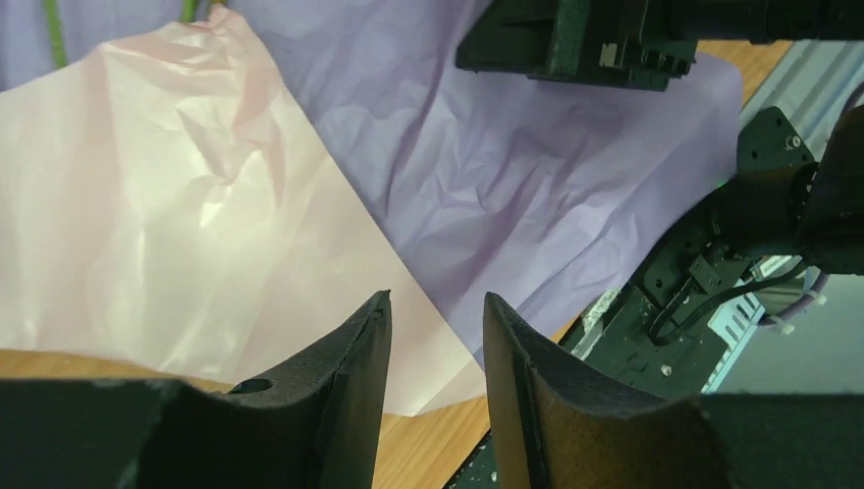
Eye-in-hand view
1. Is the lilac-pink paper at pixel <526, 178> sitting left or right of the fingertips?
right
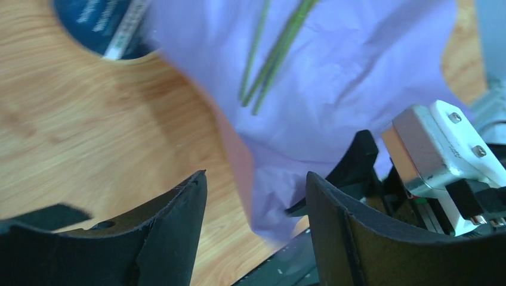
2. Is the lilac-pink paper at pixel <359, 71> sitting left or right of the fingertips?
right
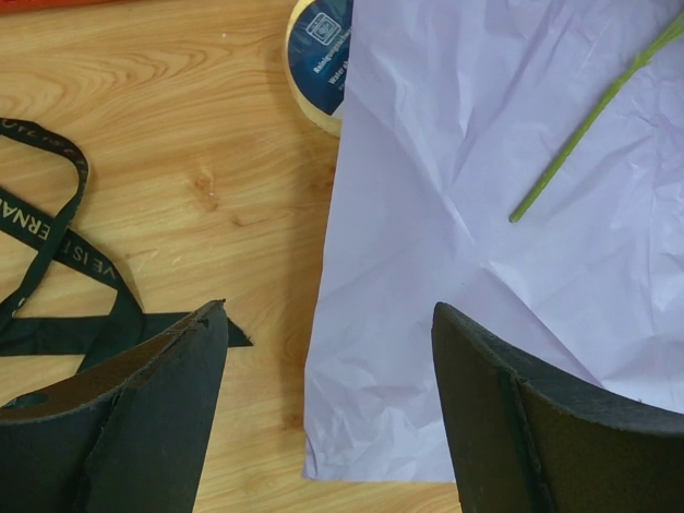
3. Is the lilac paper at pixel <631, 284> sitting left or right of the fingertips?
right
